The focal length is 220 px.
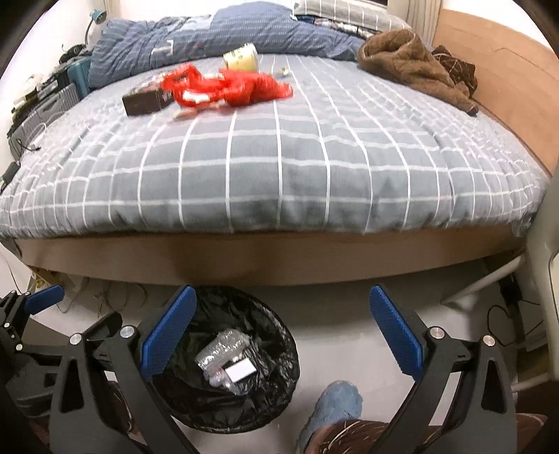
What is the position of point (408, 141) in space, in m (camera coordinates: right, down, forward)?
(0.163, -0.114, 0.234)

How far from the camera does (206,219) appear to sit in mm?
202

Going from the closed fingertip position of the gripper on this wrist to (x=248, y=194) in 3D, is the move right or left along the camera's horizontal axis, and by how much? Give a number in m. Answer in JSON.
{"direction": "left", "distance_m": 0.034}

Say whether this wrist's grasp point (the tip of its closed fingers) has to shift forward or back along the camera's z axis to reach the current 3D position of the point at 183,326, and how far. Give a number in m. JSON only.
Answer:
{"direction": "back", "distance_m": 0.038}

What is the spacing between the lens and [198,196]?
0.193 meters

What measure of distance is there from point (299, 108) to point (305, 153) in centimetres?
9.9

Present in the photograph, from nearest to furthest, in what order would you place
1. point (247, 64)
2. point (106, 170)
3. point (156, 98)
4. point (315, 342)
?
1. point (106, 170)
2. point (156, 98)
3. point (247, 64)
4. point (315, 342)

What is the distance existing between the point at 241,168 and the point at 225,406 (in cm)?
45.2

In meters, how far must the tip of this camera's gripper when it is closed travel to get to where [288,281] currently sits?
0.257

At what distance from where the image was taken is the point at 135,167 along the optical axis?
0.618ft

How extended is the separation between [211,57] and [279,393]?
1.201 meters

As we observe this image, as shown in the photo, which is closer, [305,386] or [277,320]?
[277,320]

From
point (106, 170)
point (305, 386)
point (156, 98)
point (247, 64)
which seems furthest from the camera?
point (305, 386)

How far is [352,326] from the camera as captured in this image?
0.578 m

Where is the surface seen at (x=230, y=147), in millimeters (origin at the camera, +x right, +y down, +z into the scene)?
(-54, -79, 198)

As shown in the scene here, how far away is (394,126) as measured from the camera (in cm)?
25.7

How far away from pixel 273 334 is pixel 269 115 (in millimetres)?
346

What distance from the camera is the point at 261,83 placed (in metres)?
0.246

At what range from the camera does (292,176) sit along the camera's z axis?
0.199 meters

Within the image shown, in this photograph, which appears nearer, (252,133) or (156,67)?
(252,133)

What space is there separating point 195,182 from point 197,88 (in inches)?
5.51

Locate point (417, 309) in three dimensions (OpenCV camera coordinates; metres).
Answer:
(0.454, 0.279, 0.599)

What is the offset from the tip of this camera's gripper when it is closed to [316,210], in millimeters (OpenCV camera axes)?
(30, -54, 81)

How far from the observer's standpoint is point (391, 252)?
32.3 cm

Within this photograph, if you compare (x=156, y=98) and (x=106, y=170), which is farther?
(x=156, y=98)

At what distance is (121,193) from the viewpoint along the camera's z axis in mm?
185

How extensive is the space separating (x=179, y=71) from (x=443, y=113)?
0.533 metres
